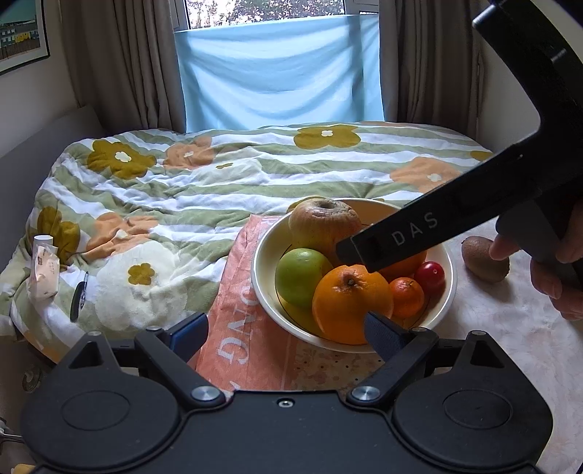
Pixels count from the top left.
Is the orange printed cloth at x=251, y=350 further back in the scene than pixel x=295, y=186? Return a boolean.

false

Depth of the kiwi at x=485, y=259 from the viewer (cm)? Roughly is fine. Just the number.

24

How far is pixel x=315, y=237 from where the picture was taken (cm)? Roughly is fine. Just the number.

25

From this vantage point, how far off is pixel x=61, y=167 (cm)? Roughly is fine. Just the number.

74

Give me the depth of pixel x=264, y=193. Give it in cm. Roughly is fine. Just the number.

78

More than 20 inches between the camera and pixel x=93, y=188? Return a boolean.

true

